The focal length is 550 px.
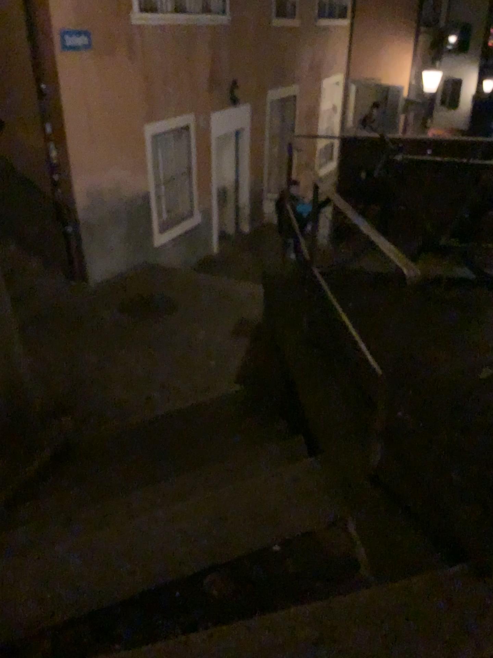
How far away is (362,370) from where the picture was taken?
9.09 ft

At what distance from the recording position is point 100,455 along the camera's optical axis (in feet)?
10.8

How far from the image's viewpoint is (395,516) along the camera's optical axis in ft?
6.43

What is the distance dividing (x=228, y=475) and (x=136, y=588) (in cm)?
82

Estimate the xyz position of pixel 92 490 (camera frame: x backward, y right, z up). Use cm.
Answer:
(-252, -70, -78)

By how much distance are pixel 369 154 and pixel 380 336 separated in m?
1.32

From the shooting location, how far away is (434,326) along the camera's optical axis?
10.5ft

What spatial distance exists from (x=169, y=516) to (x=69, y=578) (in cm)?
43

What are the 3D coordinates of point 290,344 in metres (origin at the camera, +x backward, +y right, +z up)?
(-3.08, 0.25, -0.13)

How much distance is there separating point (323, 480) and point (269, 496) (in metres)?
0.25

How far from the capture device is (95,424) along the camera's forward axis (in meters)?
4.30

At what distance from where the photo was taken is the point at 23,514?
7.70ft

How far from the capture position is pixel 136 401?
477cm

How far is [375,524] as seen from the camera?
1.94 metres

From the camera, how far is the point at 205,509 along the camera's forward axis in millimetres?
2043

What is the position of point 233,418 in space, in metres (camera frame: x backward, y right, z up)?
(-3.59, -0.08, -0.64)
